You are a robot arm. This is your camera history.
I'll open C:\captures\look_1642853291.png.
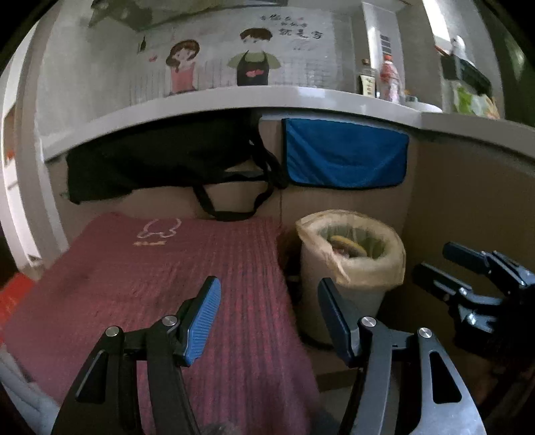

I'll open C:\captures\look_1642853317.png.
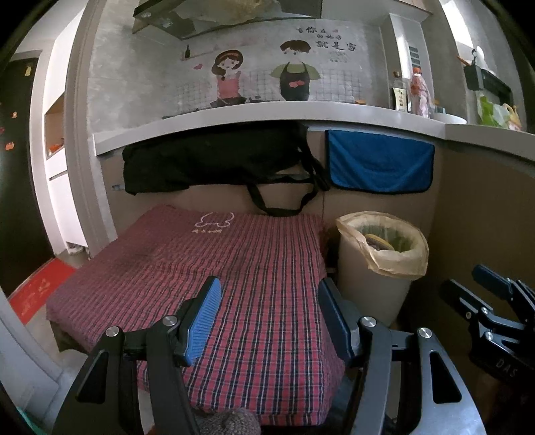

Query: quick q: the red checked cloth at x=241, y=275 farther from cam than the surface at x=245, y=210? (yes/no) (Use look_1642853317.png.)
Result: no
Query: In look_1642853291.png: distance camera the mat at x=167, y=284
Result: approximately 0.304m
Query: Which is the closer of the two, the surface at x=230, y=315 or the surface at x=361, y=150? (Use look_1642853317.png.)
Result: the surface at x=230, y=315
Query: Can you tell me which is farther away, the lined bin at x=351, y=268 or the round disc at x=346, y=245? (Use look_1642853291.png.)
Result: the round disc
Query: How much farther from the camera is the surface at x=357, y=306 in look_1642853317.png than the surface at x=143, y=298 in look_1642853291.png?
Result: 0.172m
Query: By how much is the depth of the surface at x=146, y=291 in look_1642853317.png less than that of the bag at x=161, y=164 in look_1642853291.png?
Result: 0.131m
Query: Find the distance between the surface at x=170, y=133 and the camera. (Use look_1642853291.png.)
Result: approximately 0.430m
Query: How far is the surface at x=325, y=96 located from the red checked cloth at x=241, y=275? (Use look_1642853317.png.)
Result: approximately 1.010m
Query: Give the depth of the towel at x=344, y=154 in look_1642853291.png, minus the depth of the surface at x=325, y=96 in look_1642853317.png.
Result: -0.446m
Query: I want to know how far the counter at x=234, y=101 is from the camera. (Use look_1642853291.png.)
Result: approximately 0.393m
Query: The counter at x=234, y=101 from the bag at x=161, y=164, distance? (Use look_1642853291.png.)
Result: approximately 0.236m
